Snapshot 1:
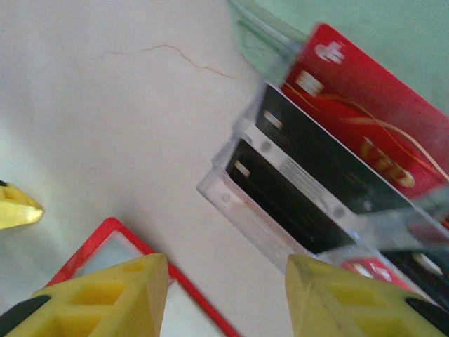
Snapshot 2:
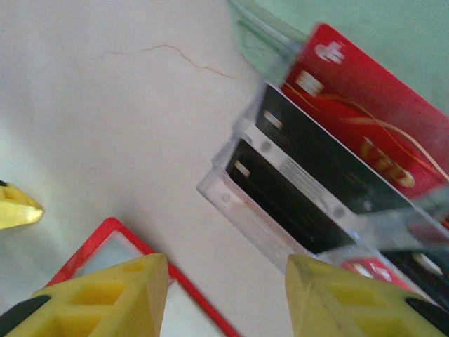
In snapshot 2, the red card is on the right.
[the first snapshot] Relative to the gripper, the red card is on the right.
